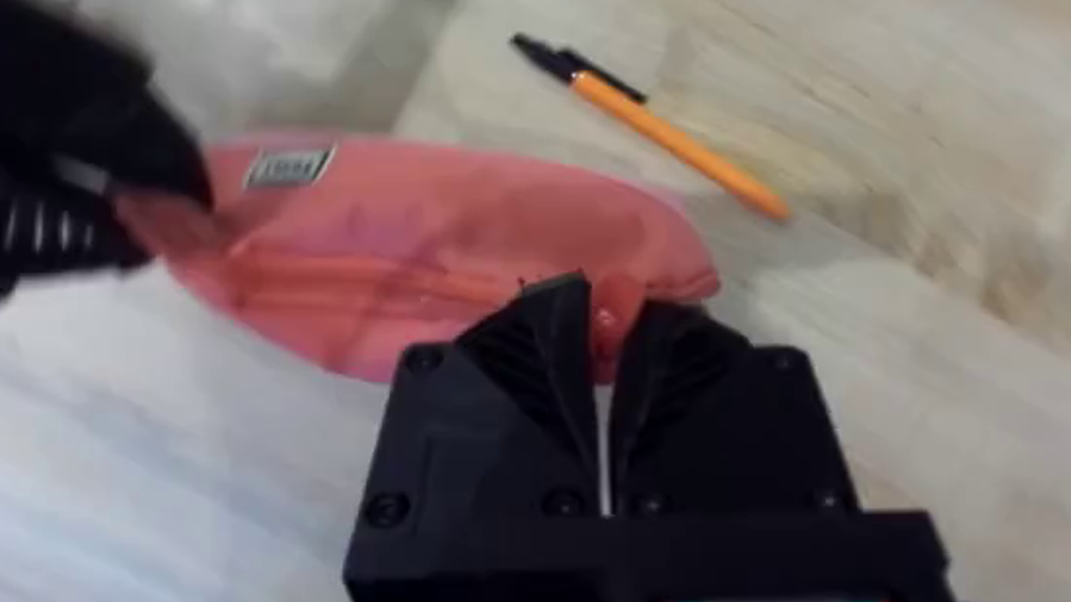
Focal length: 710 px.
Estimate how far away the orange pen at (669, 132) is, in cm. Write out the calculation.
Real span ≈ 14.3 cm
Opposite edges: (519, 35), (787, 209)
Span in the image = √((787 − 519)² + (209 − 35)²) = 320 px
Depth = focal length × real span ÷ span in the image = 710 × 14.3 ÷ 320 = 31.7 cm
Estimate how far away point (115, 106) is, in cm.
21.2
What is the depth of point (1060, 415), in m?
0.335
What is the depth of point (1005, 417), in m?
0.334
